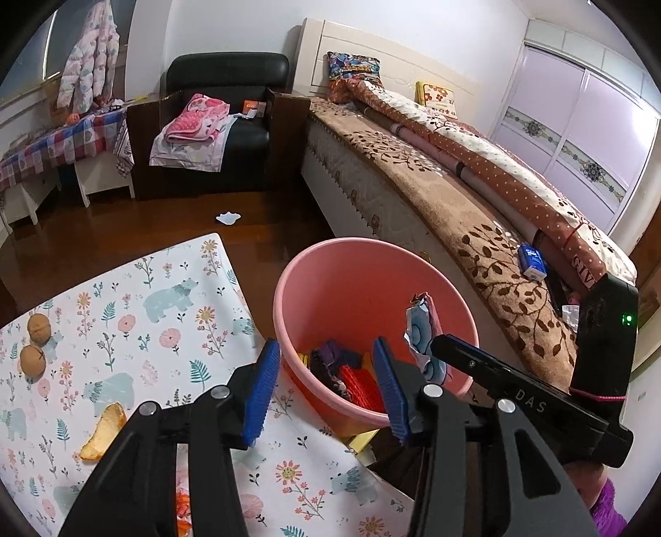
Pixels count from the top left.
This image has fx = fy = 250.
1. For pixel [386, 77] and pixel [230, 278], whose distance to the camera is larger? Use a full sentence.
Checking pixel [386, 77] against pixel [230, 278], the farther from the camera turns out to be pixel [386, 77].
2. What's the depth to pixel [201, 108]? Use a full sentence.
The distance from the camera to pixel [201, 108] comes out to 98.2 cm.
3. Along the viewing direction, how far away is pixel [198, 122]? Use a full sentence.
The camera sees pixel [198, 122] at a depth of 88.4 cm.
